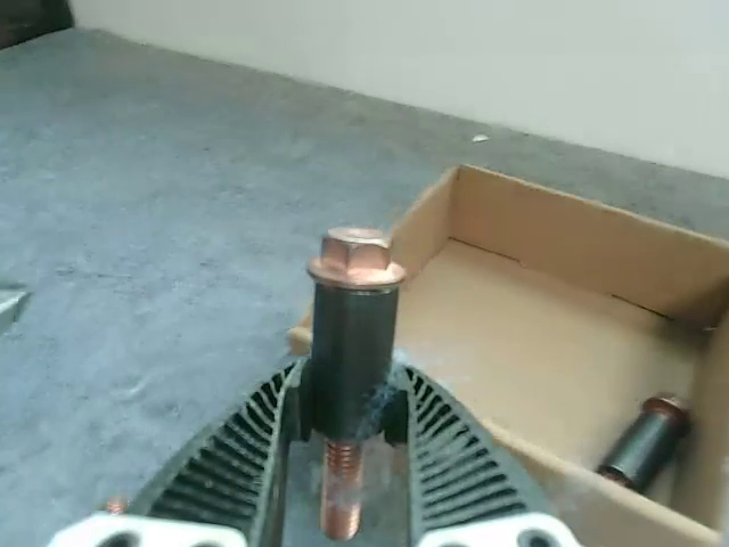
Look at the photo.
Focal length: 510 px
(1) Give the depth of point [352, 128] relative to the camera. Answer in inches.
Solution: 17.2 in, roughly.
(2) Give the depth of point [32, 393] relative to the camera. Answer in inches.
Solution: 9.1 in, roughly.
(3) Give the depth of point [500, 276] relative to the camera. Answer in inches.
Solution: 11.3 in, roughly.
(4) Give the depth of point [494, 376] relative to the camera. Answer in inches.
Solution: 9.3 in, roughly.
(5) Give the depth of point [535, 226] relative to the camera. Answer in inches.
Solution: 10.8 in, roughly.
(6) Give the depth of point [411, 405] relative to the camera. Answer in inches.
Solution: 4.2 in, roughly.
